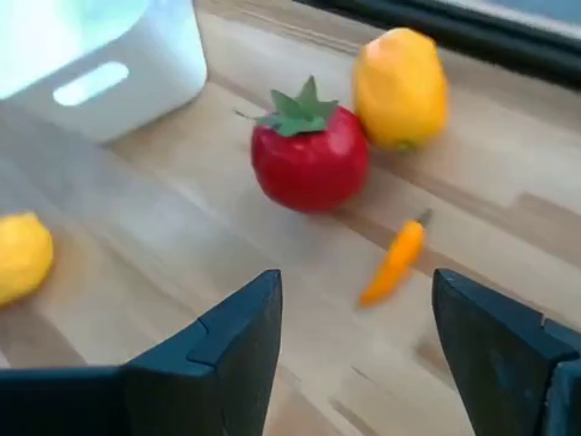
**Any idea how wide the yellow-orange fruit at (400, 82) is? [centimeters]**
5.2 centimeters

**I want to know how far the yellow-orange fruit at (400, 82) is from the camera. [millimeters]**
208 millimeters

